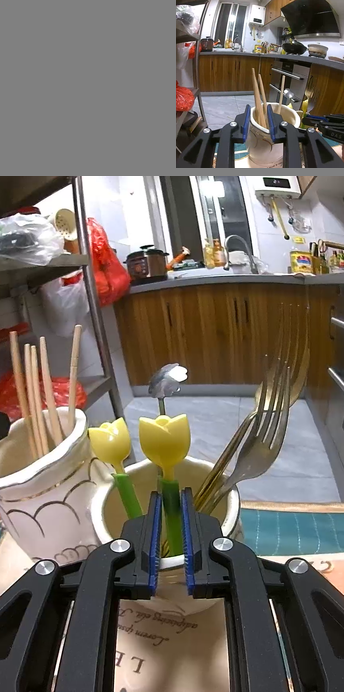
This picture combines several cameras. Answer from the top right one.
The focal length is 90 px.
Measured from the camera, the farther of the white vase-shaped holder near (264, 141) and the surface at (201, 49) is the surface at (201, 49).
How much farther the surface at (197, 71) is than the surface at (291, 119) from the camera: 16.9 inches.
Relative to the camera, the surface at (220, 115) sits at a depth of 39.3 inches.
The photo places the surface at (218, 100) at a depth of 52.9 inches.
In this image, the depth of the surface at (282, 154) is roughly 4.3 inches.
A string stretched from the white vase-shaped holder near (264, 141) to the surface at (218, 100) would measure 56.6 inches.
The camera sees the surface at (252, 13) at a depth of 60.1 inches.
